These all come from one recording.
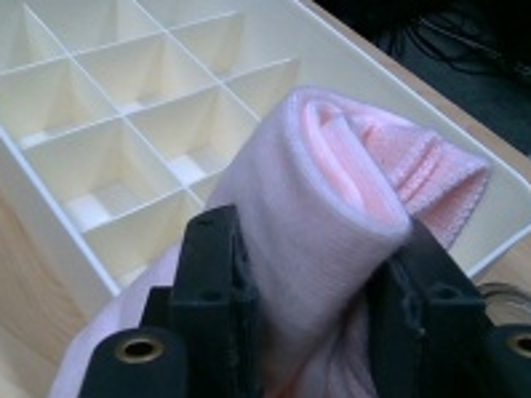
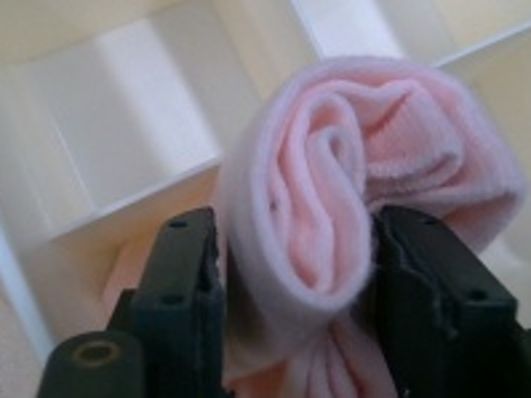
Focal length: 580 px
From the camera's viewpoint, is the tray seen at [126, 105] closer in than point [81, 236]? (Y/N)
N
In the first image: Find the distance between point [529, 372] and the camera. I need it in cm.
6.5 cm
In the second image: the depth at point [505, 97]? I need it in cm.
16.7 cm
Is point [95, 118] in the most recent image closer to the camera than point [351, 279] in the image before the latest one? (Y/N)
N
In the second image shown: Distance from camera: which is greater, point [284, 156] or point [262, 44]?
point [262, 44]
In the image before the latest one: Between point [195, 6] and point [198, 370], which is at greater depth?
point [195, 6]
